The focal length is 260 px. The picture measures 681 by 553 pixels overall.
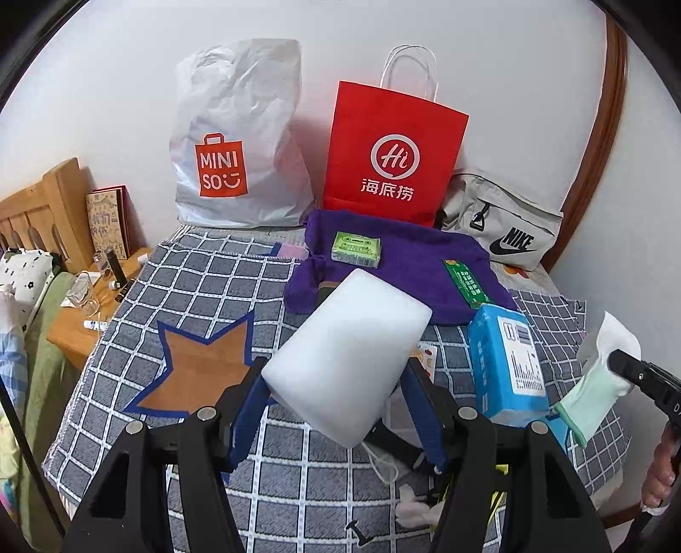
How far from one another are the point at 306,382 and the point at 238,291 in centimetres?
27.2

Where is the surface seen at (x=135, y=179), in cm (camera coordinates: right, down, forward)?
(-53.1, -30.8, 48.4)

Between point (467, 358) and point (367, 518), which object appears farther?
point (467, 358)

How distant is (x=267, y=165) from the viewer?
33.1 centimetres

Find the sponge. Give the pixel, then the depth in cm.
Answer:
(347, 357), 10.7 cm

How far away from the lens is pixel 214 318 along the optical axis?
0.301 m

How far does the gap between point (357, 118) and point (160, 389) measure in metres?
0.467

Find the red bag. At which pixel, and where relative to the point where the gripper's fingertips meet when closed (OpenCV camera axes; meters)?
(394, 155), offset (0.099, -0.275, 0.264)

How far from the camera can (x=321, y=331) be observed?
112 mm

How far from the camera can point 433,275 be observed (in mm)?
431

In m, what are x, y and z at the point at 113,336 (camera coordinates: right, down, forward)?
(-0.281, 0.051, 0.236)

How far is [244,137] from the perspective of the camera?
294mm

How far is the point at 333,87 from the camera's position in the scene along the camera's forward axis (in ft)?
1.285

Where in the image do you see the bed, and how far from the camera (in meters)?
(273,298), 0.336 meters

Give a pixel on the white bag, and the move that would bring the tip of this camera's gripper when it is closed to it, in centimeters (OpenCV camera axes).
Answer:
(236, 141), offset (-13.7, -24.8, 16.4)

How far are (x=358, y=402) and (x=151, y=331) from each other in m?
0.286

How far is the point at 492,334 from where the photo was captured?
28.4 centimetres

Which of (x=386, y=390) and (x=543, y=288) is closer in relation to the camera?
(x=386, y=390)

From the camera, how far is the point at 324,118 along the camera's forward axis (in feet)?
1.438

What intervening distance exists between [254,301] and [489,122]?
614 millimetres

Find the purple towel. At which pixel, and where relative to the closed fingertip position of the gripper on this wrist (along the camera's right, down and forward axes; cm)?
(409, 264), offset (12.6, -9.0, 31.0)

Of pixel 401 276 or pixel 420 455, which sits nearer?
pixel 420 455
